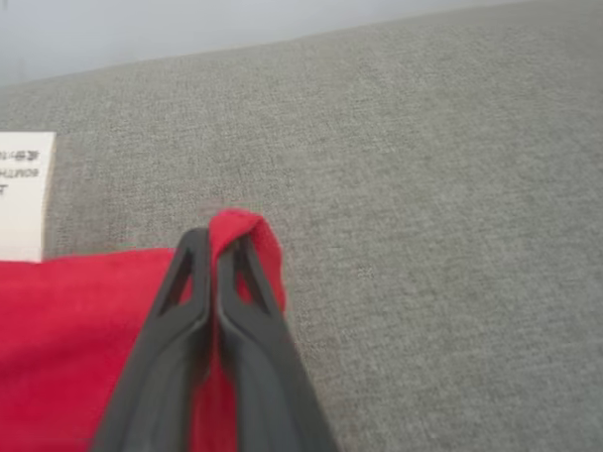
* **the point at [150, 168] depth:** 179 mm
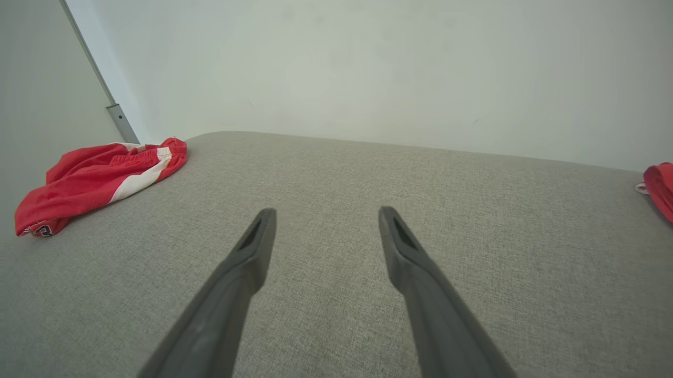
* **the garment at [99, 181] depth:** 343 mm
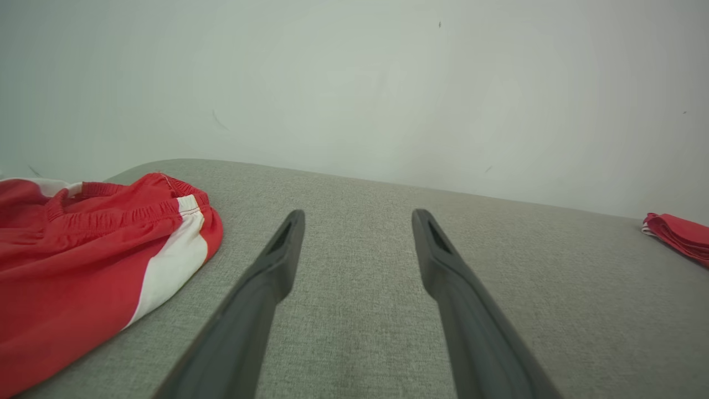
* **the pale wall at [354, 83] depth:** 481 mm
